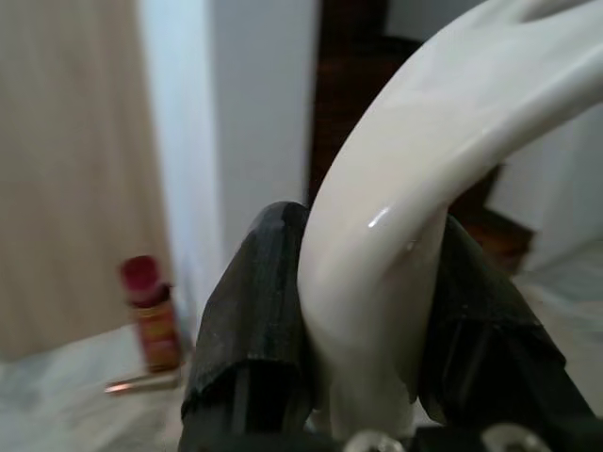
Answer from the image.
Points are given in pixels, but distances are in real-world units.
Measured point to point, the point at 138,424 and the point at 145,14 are 33 inches apart.
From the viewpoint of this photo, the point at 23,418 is 33 inches away.
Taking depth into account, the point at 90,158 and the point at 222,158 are 17 inches apart.
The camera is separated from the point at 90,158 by 32 inches.
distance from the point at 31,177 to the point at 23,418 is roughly 21 inches
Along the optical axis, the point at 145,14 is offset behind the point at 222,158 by 8 inches.
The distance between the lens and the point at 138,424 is 33 inches.
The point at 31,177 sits 31 inches from the camera.
